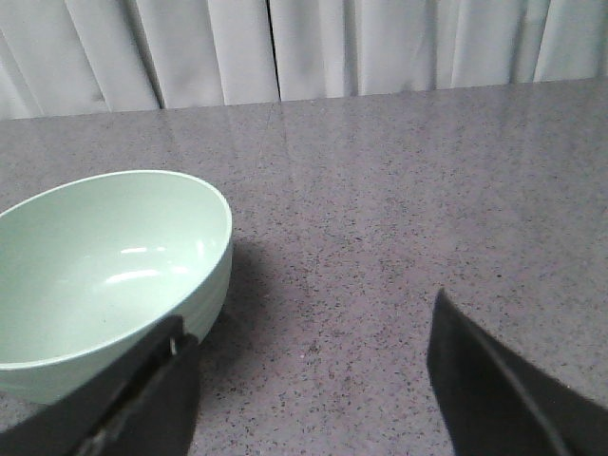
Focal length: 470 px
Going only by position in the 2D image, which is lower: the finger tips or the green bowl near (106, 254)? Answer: In the 2D image, the finger tips appear lower than the green bowl near (106, 254).
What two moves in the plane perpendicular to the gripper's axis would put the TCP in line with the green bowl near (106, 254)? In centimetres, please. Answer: The gripper should go 17.5 centimetres to the left and 10.3 centimetres down.
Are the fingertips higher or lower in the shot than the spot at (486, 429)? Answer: In the shot, the fingertips appear higher than the spot at (486, 429).
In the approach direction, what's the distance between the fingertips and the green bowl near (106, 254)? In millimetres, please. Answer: 274 millimetres or so.
